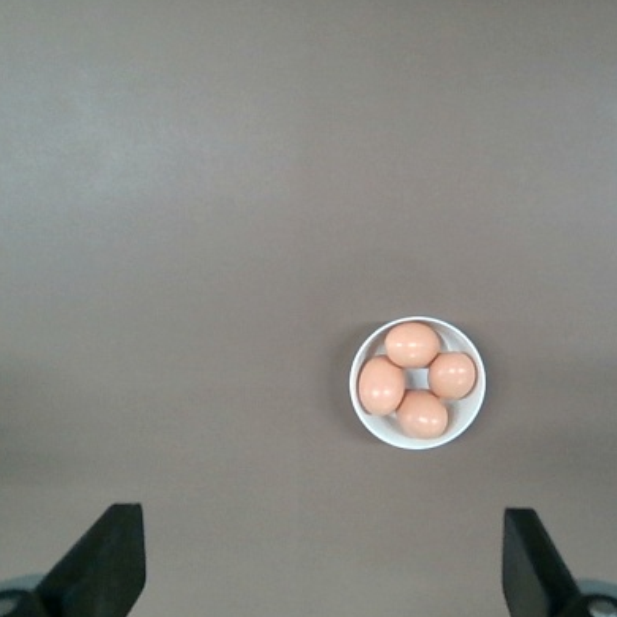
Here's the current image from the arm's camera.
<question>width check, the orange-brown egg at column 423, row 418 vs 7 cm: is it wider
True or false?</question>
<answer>false</answer>
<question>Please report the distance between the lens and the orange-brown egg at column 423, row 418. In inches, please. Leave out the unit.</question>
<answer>21.6</answer>
